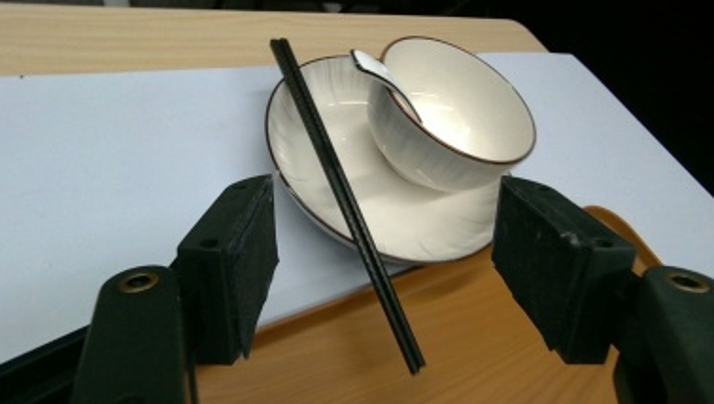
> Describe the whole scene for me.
A pale bowl with a dark rim sits in a wider, shallow dish, with a spoon resting in the bowl and black chopsticks laid across the dish. The dishes are partly on a white sheet and partly over a brown wood-look surface. Two black gripper jaws reach in from the left and right.
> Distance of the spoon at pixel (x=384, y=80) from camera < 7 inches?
No
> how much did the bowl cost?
Can't tell from the photo.
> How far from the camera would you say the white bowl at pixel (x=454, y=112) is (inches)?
12.2 inches
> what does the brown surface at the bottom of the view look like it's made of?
Wood, or a wood-look finish.
